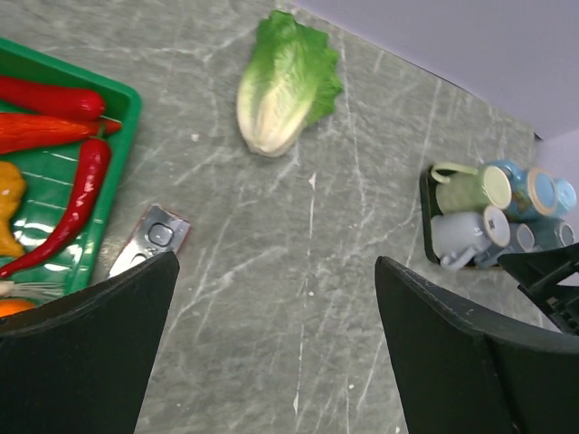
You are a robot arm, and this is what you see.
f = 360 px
I'm trying to figure out if the mugs at (466, 233) or the spot at (259, 338) is closer to the camera. Which?
=> The spot at (259, 338) is in front.
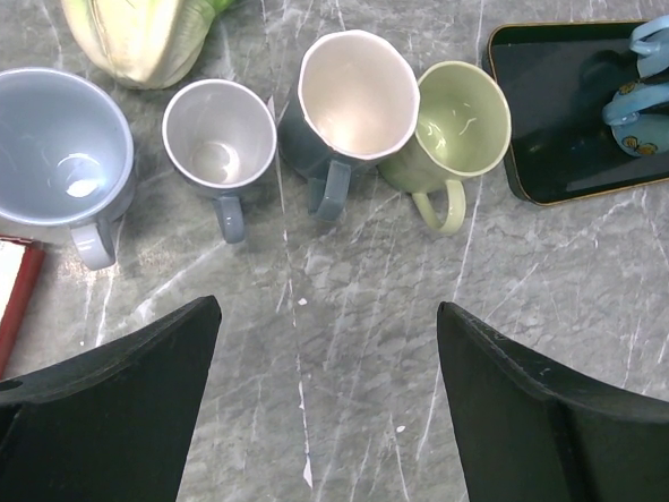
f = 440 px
I'm trying to figure out if the spot at (6, 20) or the mug at (637, 134) is closer to the camera. Which?
=> The spot at (6, 20) is in front.
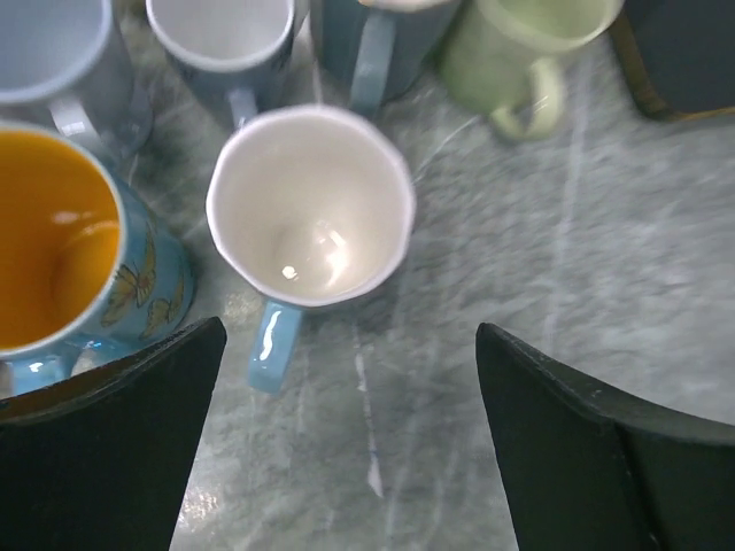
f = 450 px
I'm trying to figure out if the orange-lined mug at (52, 241) or the spot at (193, 328) is closer to the camera. Which?
=> The spot at (193, 328) is in front.
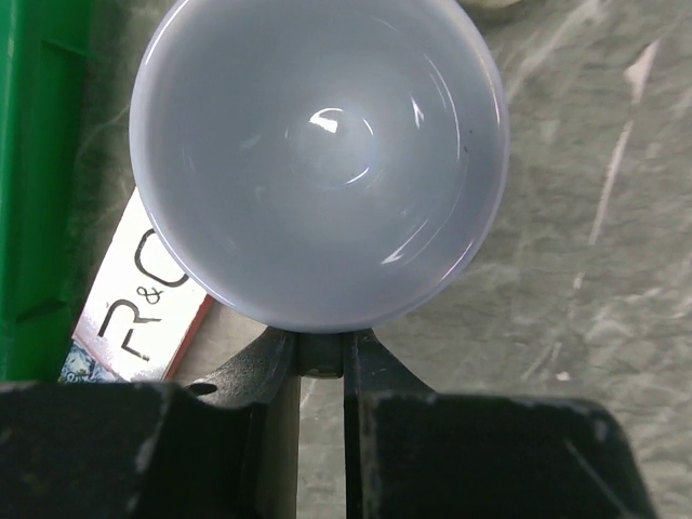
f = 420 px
I'm trying to figure out if the spot at (389, 141) or the worktop at (584, 271) is closer to the camera. Which?
=> The spot at (389, 141) is in front.
